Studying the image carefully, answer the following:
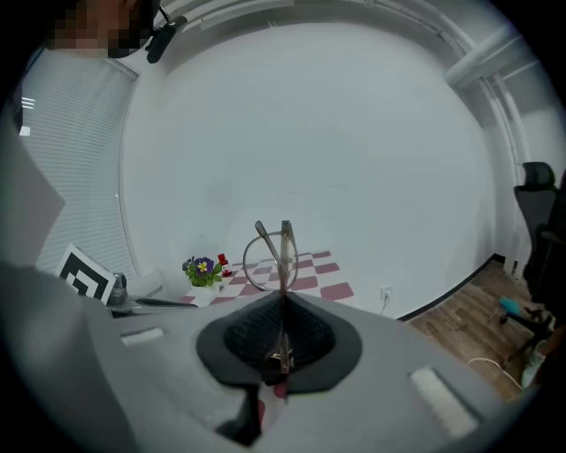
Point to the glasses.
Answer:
[285, 249]

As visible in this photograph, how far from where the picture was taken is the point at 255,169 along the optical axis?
644 mm

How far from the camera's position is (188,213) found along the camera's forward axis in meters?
0.717

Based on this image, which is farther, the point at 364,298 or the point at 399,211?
the point at 364,298

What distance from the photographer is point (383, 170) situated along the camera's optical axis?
578 millimetres

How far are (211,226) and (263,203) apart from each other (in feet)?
1.104

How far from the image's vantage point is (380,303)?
2.232ft

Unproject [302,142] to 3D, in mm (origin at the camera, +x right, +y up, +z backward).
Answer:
(98, 424, -601)

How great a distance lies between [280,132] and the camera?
23.72 inches

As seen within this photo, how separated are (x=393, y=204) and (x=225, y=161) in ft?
3.089

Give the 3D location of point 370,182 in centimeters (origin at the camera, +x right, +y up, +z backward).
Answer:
(45.0, 22.9, -59.6)

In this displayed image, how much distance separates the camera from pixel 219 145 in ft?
2.104

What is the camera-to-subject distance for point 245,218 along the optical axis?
0.686 m

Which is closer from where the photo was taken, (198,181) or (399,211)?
(399,211)

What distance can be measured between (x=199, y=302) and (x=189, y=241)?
0.501 metres

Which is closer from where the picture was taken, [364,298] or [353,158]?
[353,158]

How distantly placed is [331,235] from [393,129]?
28.53 inches

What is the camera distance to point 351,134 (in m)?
0.569
